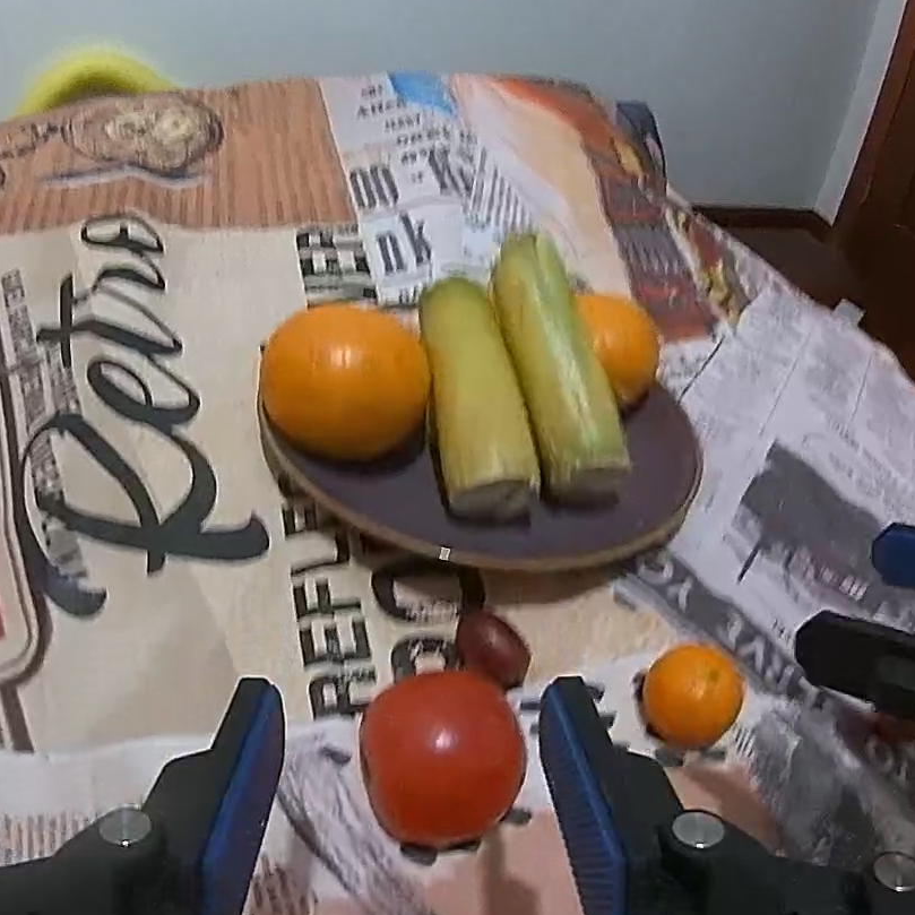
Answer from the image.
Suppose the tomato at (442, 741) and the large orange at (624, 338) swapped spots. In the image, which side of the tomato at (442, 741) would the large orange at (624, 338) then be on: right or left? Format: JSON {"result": "left"}
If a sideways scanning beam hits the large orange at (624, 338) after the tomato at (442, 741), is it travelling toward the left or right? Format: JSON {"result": "right"}
